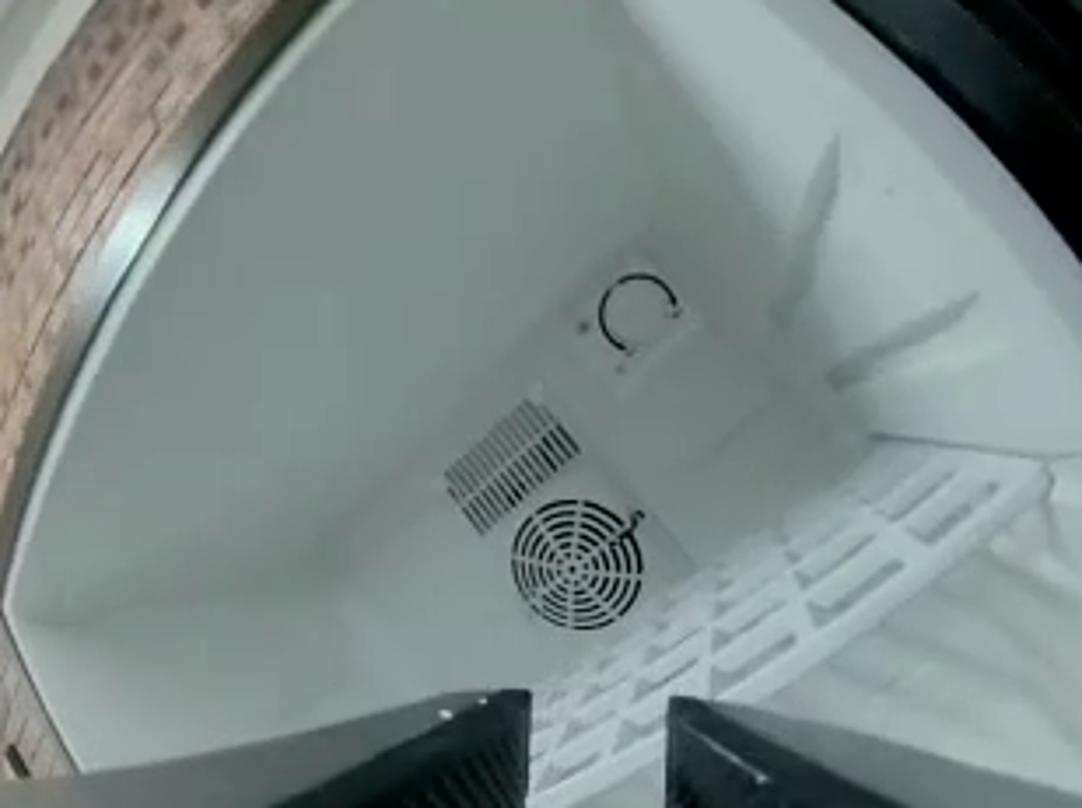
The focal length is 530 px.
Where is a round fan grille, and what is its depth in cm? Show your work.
Position in the image: (579, 568)
Endpoints: (512, 564), (642, 564)
Size in pixels = 642 - 512 = 130 px
Physical size: about 7.9 cm
Depth = focal length * physical size / size in pixels = 530 * 7.9 / 130 = 32.2 cm
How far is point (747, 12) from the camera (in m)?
0.08
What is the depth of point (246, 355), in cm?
17.4
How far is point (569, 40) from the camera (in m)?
0.14
